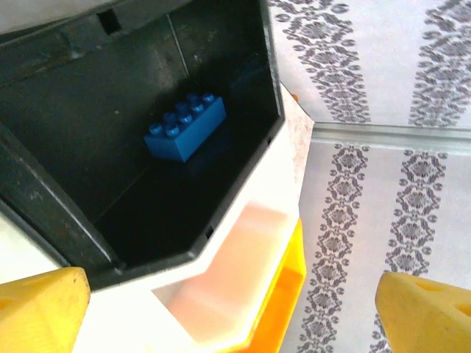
Question: How far off is the orange-yellow plastic bin located at (283,294) from the hand's fingertips? Roughly is fine.
Answer: The gap between the jaw tips and the orange-yellow plastic bin located at (283,294) is about 307mm.

Question: what's the in-plane offset to the black open-front plastic bin located at (74,111) from the tool tip's line
Roughly is fine.
Answer: To aim the arm at the black open-front plastic bin located at (74,111), jog it 91mm to the left and 34mm up.

Question: How far left/right must the TCP travel to sit in line with the white plastic bin located at (246,236)? Roughly is fine.
Answer: The lateral shift required before the jaws line up with the white plastic bin located at (246,236) is 15mm to the right.

Question: I need the approach-axis distance from the fingertips to the white plastic bin located at (246,236). Roughly is fine.
Answer: In the gripper's forward direction, the gap from the tips to the white plastic bin located at (246,236) measures 177mm.

Question: how far forward must the claw go to be level with the black open-front plastic bin located at (74,111)
Roughly is fine.
Answer: For the fingertips to be even with the black open-front plastic bin located at (74,111), the arm must advance 95mm.

